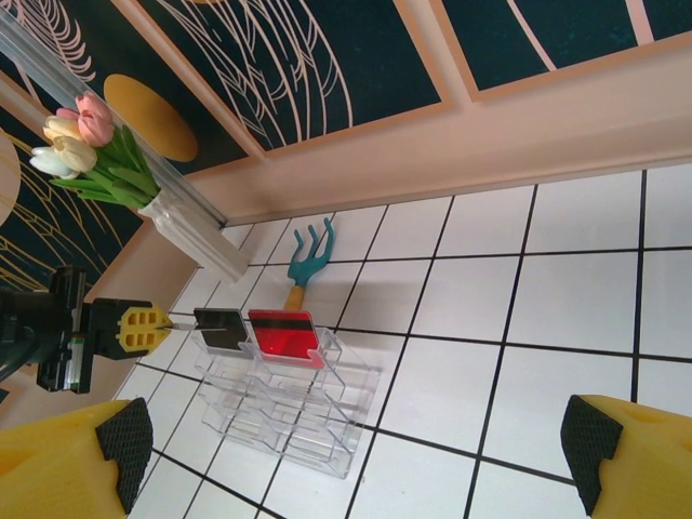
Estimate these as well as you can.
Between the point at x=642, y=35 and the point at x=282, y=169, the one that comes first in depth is the point at x=642, y=35.
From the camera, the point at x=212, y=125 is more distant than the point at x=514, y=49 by 10.8 inches.
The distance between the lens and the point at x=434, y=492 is 13.2 inches.
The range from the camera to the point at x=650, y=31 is 13.4 inches.
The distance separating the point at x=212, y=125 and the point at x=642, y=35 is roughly 21.9 inches.
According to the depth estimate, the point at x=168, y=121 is 27.8 inches from the camera.
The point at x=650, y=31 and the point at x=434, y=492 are 16.1 inches apart.
